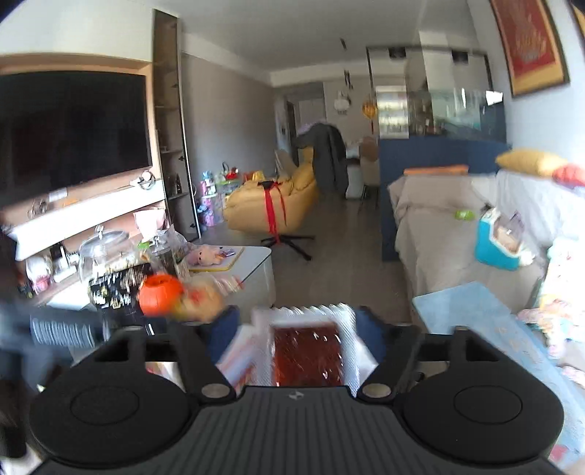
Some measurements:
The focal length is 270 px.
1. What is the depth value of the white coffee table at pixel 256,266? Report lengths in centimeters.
roughly 111.3 cm
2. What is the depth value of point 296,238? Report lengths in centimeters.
roughly 240.4 cm
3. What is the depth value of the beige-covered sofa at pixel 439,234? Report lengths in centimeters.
roughly 109.5 cm
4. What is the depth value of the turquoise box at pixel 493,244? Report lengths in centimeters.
roughly 71.9 cm
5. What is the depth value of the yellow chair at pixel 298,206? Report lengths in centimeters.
roughly 193.0 cm
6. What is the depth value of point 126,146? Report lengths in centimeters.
roughly 197.7 cm
